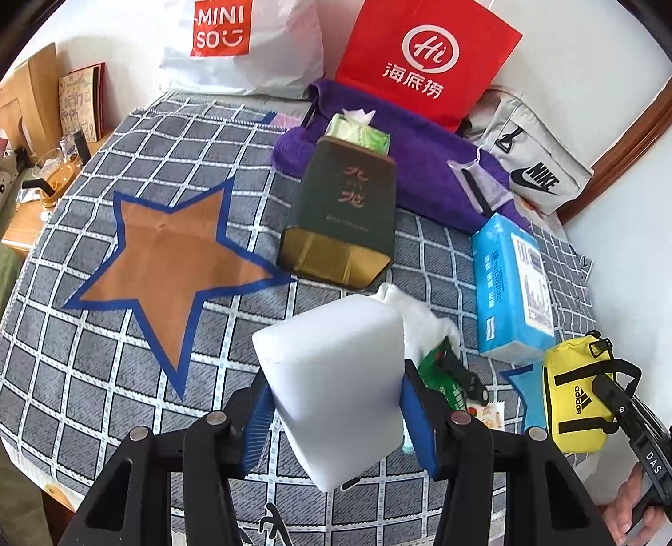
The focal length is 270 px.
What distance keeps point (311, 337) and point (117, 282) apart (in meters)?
0.191

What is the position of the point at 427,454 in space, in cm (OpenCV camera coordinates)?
(2.7, 5.3, 6.4)

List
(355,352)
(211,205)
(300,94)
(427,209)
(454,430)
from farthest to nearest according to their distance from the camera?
(300,94)
(427,209)
(211,205)
(355,352)
(454,430)

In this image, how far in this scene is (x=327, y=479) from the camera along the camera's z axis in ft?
0.303

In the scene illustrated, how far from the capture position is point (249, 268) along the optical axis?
8.46 inches

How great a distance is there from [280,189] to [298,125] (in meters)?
0.137

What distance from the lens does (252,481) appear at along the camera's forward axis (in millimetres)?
140

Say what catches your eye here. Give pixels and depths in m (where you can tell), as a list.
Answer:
- white sponge block [338,388]: 0.086 m
- pouch [573,392]
- purple towel [422,165]: 0.360 m
- dark tin box [342,223]: 0.185 m
- red bag [422,54]
- checked bedspread [76,388]

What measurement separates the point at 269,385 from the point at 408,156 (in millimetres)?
366

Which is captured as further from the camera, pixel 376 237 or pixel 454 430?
pixel 376 237

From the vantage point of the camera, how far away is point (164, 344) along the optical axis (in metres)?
0.165

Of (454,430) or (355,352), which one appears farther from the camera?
(355,352)

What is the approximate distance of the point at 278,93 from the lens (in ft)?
1.083

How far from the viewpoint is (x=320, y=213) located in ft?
0.604

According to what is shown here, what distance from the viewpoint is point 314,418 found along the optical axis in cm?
8.6

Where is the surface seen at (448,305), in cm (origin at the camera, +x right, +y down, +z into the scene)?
(11.5, 3.2, 26.1)

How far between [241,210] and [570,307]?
530mm

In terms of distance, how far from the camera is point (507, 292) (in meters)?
0.229
